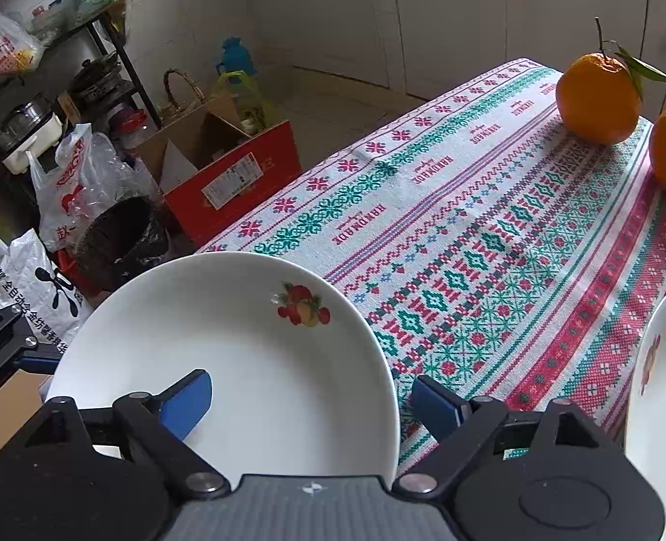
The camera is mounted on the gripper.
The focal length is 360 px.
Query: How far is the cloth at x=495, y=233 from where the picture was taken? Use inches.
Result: 7.9
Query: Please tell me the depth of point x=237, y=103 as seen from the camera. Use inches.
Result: 42.5
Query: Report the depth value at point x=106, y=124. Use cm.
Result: 117.4
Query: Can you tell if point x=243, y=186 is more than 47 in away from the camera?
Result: Nope
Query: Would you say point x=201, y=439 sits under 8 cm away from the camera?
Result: Nope
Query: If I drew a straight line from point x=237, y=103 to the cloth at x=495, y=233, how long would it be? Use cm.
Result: 110.4
